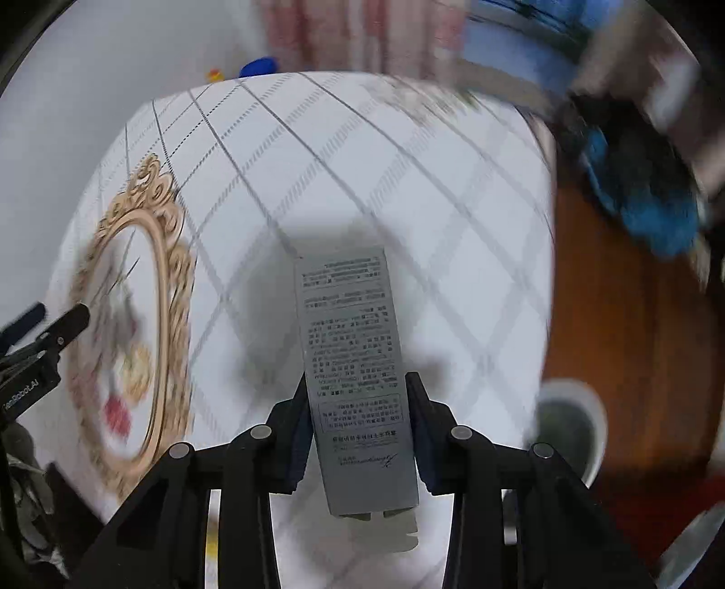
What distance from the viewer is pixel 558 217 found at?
0.637 m

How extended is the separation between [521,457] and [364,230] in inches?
6.34

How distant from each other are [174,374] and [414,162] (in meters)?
0.246

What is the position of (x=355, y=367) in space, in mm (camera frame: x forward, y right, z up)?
(102, -2, -22)

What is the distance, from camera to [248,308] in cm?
17.9

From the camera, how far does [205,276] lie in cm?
18.6

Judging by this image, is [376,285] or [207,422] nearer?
[376,285]

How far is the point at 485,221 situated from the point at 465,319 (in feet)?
0.243

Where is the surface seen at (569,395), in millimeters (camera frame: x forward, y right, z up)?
(319, 314, -133)

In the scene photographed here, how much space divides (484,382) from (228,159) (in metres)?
0.273

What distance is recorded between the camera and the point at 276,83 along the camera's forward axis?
229 mm

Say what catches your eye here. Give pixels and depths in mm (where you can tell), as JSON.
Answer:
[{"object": "white round bin", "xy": [585, 435], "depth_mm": 313}, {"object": "brown wooden floor", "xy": [625, 317]}]

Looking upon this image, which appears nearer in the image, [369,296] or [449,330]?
[369,296]

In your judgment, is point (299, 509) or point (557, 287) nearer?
point (299, 509)

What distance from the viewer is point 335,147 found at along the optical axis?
201 millimetres

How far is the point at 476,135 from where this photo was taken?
19.7cm

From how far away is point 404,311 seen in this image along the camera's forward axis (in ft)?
0.567

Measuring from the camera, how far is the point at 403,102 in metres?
0.209
